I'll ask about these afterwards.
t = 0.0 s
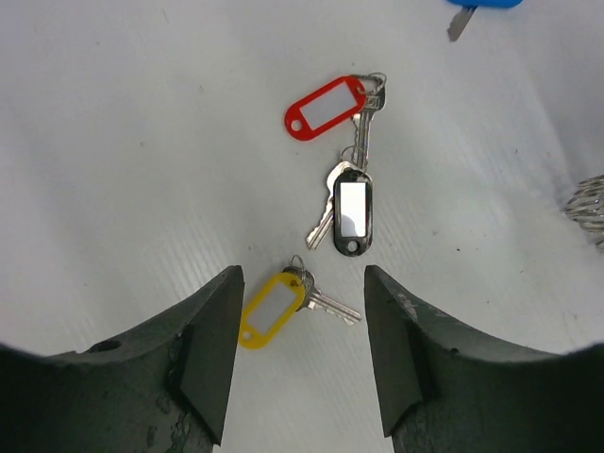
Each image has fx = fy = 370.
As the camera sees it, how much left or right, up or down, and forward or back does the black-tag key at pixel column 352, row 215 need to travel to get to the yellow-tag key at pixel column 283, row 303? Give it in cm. 3.8cm left / 4.8cm down / 0.3cm back
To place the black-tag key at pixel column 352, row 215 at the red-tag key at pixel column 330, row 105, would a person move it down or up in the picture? Up
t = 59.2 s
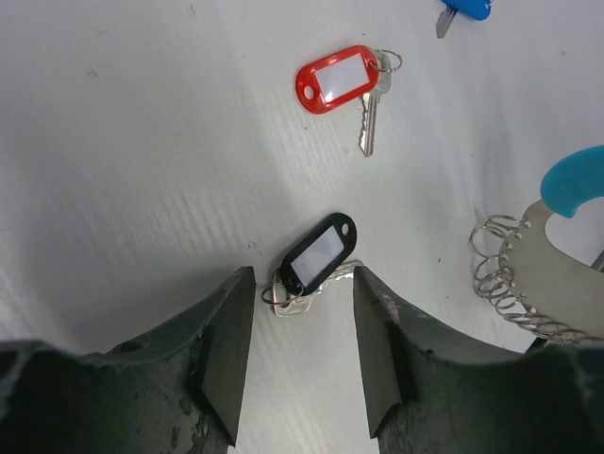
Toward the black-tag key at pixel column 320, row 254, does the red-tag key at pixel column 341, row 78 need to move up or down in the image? Down
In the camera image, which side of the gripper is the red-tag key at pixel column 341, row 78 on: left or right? Right
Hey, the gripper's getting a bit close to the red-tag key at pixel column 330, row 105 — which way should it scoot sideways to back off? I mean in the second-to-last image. Left
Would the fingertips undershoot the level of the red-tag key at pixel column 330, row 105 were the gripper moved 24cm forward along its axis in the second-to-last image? No
